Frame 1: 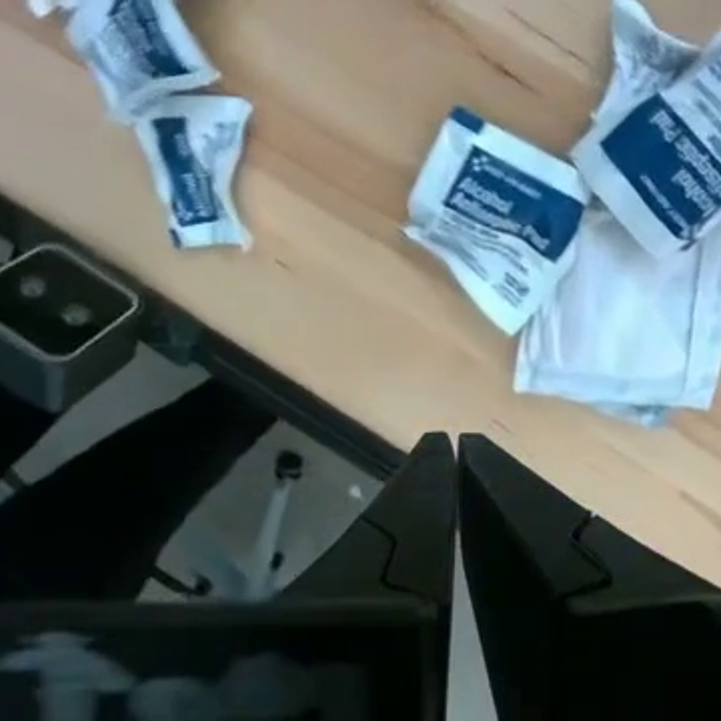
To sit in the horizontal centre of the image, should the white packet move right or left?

left

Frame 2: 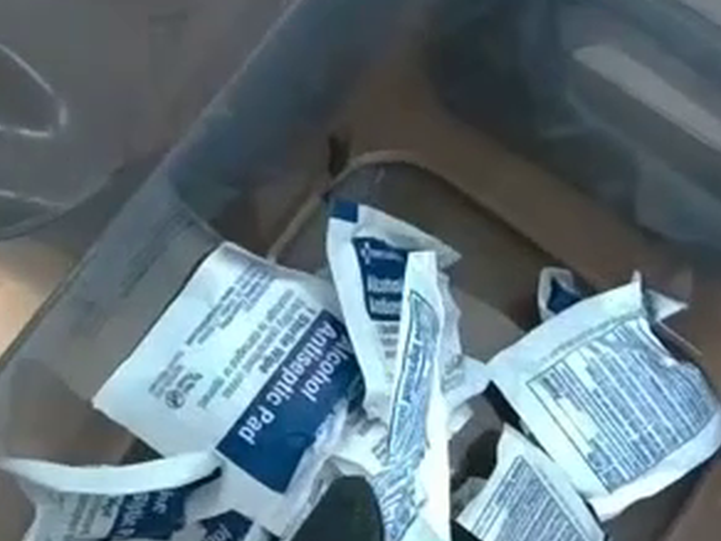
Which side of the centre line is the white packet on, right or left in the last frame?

right

